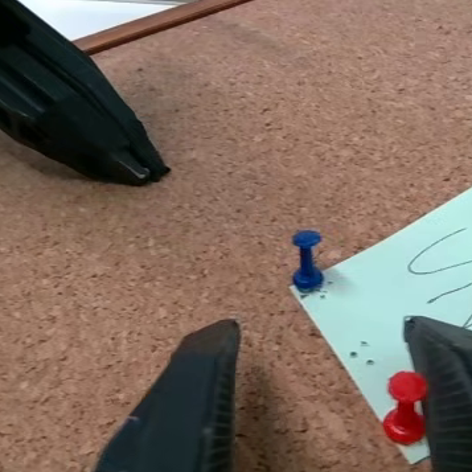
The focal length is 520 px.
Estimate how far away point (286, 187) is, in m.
0.15
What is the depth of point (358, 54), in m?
0.21
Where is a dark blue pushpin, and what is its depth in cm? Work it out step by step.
Location: (308, 278)
Edge pixels: (308, 230), (308, 291)
Size in the image = 291 − 230 = 61 px
Real size ≈ 1.5 cm
Distance from the camera = focal length × real size ÷ size in the image = 520 × 1.5 ÷ 61 = 12.8 cm
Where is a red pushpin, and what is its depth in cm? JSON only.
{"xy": [407, 386], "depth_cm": 8.9}
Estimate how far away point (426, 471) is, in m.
0.09
